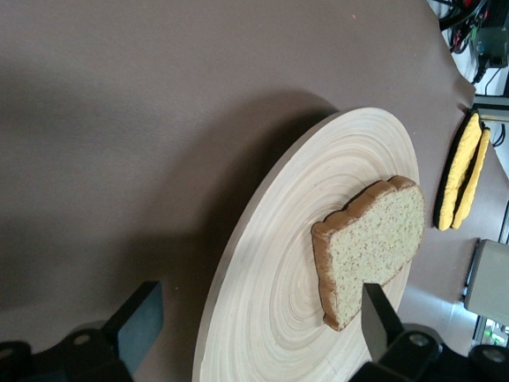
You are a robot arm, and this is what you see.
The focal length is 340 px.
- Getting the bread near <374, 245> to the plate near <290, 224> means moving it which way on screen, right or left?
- Left
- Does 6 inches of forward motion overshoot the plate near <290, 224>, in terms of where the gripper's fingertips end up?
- Yes
